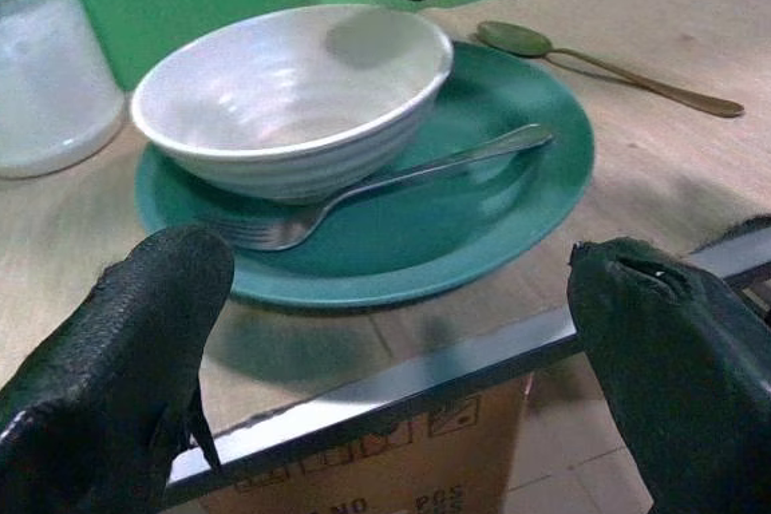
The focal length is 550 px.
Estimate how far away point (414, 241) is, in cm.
25.3
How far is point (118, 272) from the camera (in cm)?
7.6
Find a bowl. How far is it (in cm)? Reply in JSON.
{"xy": [284, 106], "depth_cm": 32.2}
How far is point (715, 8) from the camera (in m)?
0.42
